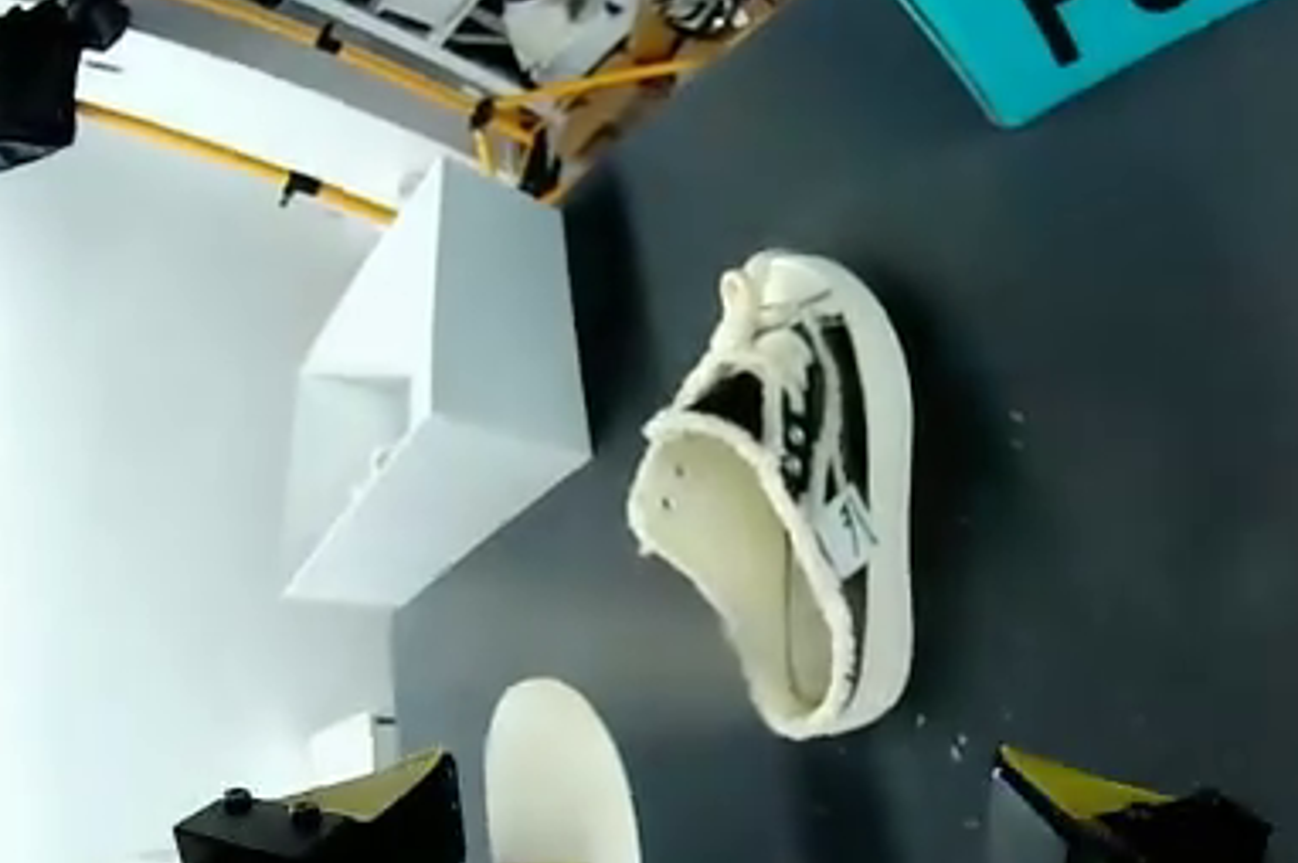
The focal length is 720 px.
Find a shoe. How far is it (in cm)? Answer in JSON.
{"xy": [793, 490], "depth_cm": 29.8}
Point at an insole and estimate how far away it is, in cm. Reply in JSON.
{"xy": [562, 789], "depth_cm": 31.5}
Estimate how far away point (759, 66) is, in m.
0.505
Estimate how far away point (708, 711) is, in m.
0.425
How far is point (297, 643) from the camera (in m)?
1.402
